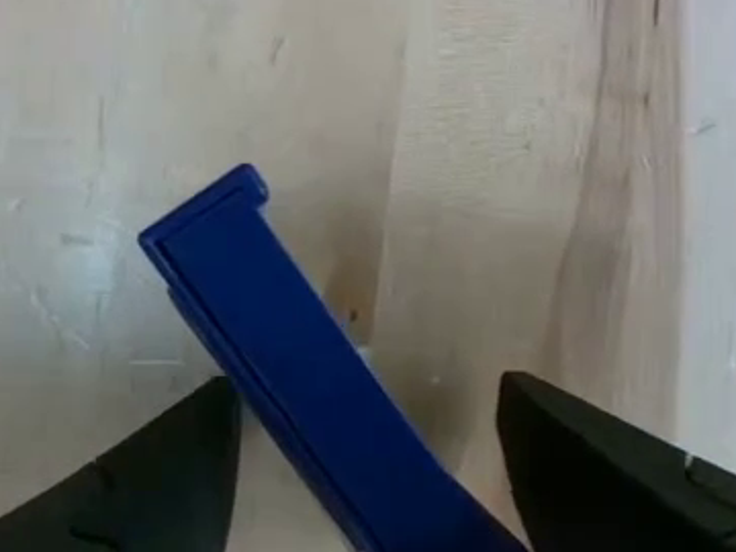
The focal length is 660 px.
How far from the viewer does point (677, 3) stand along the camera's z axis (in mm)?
129

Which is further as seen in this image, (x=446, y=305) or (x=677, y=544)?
(x=446, y=305)

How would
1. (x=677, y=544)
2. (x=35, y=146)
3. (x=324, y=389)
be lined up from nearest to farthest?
(x=677, y=544), (x=324, y=389), (x=35, y=146)

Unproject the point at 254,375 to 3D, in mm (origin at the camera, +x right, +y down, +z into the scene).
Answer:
(-15, 13, 84)

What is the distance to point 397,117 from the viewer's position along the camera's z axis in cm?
11.9

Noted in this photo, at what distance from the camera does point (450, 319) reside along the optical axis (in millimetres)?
120

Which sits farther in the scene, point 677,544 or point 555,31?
point 555,31

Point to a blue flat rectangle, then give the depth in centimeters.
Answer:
(336,436), 8.5 centimeters

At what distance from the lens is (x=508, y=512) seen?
12.1 cm

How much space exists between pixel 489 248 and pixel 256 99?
1.92 inches

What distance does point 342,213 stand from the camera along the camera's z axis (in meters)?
0.117

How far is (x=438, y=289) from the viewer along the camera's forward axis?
4.71 inches

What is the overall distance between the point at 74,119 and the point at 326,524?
82mm

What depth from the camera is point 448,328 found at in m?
0.120

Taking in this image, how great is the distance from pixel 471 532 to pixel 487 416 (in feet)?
0.115

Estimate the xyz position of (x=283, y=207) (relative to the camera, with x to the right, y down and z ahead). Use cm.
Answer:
(-1.5, -1.2, 11.5)

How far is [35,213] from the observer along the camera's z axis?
4.26 inches

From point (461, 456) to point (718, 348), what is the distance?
5.3 cm
